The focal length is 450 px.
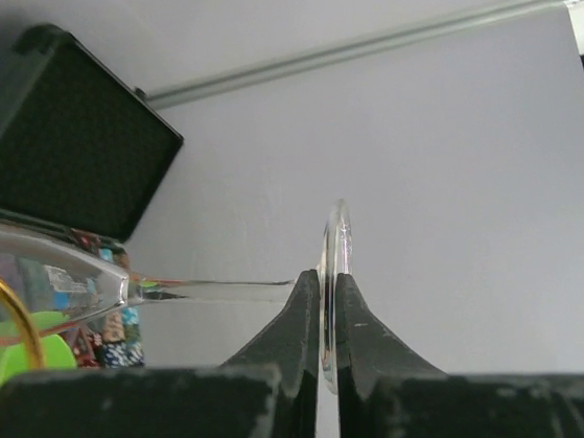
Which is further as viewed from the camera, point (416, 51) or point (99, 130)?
point (416, 51)

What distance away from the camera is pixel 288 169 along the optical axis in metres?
0.840

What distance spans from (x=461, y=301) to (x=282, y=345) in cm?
78.9

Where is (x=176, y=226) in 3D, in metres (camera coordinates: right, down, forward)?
(-0.213, 0.014, 0.866)

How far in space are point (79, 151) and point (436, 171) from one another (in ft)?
1.871

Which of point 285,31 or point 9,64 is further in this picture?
point 285,31

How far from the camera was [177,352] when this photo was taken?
0.861m

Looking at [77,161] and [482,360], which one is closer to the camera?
[77,161]

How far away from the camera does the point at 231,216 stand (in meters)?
0.853

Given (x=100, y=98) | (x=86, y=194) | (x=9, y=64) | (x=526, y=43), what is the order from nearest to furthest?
1. (x=9, y=64)
2. (x=100, y=98)
3. (x=86, y=194)
4. (x=526, y=43)

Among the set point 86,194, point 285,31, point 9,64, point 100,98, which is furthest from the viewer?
point 285,31

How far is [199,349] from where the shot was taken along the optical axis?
857mm

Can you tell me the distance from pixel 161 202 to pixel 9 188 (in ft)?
1.120

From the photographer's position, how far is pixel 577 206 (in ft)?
2.536

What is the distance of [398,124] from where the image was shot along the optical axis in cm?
81.5

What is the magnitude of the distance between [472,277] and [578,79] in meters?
0.411

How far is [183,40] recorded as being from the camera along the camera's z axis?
0.673 meters

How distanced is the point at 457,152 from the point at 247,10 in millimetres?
434

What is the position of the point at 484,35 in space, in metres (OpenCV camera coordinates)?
(0.353, -0.338, 0.795)

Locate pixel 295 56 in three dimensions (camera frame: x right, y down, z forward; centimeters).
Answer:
(0.7, -29.0, 81.5)

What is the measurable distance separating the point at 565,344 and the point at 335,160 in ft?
1.777

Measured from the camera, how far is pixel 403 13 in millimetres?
734

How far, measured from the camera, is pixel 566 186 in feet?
2.544
